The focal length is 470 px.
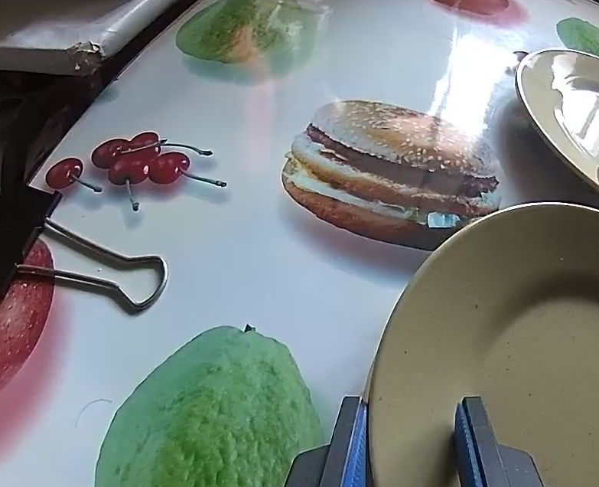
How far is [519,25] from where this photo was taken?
0.296 meters

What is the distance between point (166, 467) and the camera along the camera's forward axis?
13.0 cm

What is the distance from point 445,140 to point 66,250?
0.175 m

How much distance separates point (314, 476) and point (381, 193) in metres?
0.130

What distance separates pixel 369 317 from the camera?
6.32 inches

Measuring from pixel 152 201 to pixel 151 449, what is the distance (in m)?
0.097

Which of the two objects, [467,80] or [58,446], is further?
[467,80]

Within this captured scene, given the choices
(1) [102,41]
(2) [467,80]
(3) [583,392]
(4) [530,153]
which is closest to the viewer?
(3) [583,392]

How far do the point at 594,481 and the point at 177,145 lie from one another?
210 millimetres

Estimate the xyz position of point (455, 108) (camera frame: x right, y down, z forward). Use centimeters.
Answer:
(7.8, -7.2, 22.8)

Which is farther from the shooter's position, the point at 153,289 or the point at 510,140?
the point at 510,140

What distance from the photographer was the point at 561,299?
137 millimetres

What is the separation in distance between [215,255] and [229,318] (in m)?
0.026

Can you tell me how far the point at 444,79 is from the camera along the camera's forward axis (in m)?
0.242

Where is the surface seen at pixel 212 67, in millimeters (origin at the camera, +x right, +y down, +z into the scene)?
(-50, -93, 238)

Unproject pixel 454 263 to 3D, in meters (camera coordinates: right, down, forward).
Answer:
(0.045, 0.006, 0.131)

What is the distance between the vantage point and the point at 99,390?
143 millimetres

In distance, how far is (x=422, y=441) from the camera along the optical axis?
11.0 centimetres

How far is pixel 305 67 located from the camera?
0.240m

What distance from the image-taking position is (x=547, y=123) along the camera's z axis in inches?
7.98

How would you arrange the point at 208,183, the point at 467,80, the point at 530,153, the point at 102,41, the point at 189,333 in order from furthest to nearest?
the point at 102,41
the point at 467,80
the point at 530,153
the point at 208,183
the point at 189,333

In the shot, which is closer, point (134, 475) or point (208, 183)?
point (134, 475)

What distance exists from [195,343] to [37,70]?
9.56 inches
